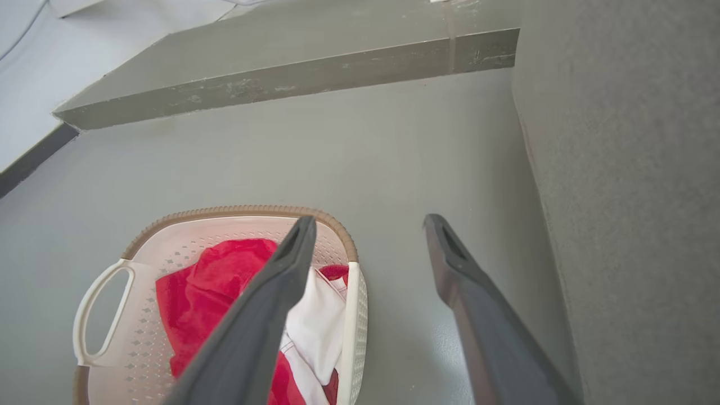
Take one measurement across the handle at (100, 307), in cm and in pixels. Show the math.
Real size: about 10.9 cm
Edge pixels: (78, 364), (120, 259)
Size in the image = sqrt((120 - 78)^2 + (364 - 259)^2) = 113 px
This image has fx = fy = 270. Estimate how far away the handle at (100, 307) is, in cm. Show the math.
Distance = focal length * real size / size in the image = 270 * 10.9 / 113 = 26.0 cm
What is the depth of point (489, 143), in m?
0.417
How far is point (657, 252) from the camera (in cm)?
12.4
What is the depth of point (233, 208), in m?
0.298
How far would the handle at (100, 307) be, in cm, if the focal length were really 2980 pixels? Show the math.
Distance = focal length * real size / size in the image = 2980 * 10.9 / 113 = 287.5 cm
